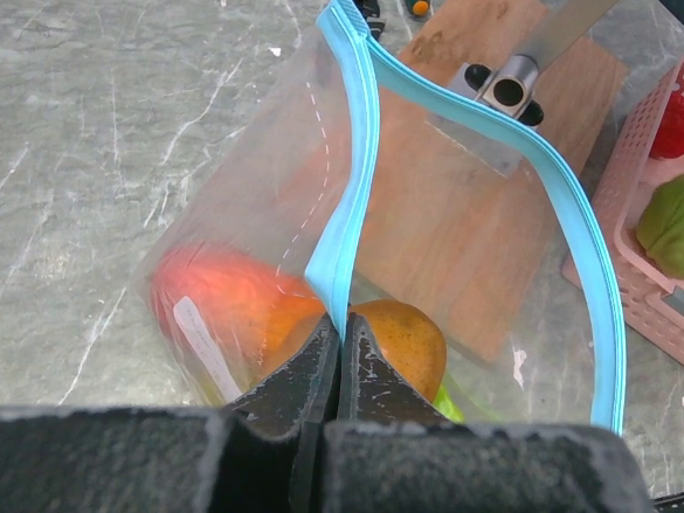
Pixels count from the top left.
pixel x=330, y=98 camera distance = 473 mm.
farther-by pixel x=524, y=50 vs pixel x=363, y=482 = 416 mm.
measured depth of pixel x=656, y=511 = 396 mm.
further back: pixel x=322, y=408 or pixel x=13, y=117 = Pixel x=13, y=117.
